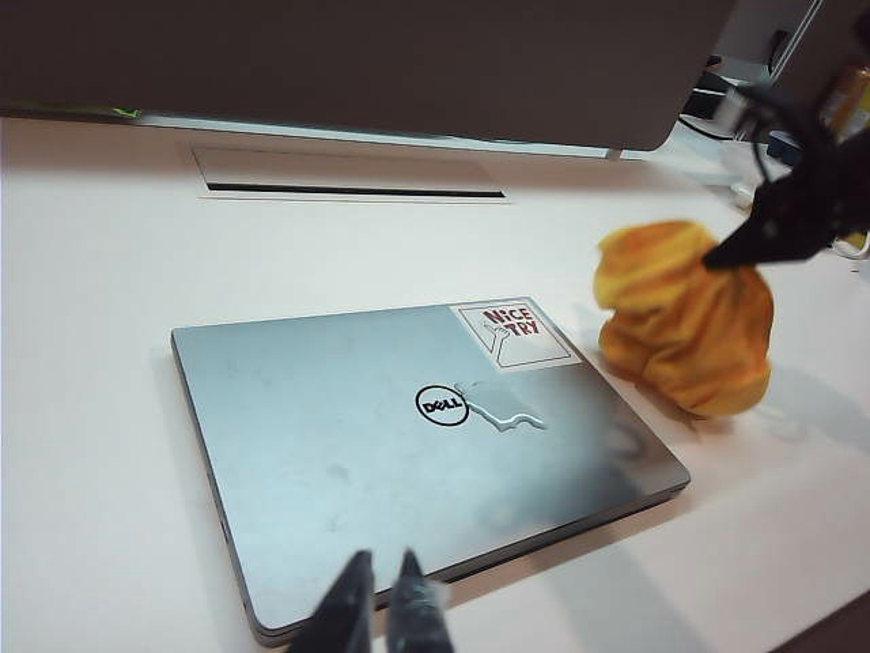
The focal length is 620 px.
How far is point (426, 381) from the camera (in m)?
0.462
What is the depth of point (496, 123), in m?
0.891
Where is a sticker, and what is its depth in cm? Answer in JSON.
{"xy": [511, 329], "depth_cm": 54.6}
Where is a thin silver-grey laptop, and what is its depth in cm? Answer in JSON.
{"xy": [451, 434], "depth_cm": 42.7}
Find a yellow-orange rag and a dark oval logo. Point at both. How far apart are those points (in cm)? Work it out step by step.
Yellow-orange rag: at (687, 329), depth ≈ 50.3 cm
Dark oval logo: at (442, 404), depth ≈ 44.7 cm
Gap across the image ≈ 20.6 cm
Depth gap = 50.3 - 44.7 = 5.6 cm
Total distance = √(gap across the image² + depth gap²) = √(20.6² + 5.6²) = 21.3 cm
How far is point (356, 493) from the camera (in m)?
0.368
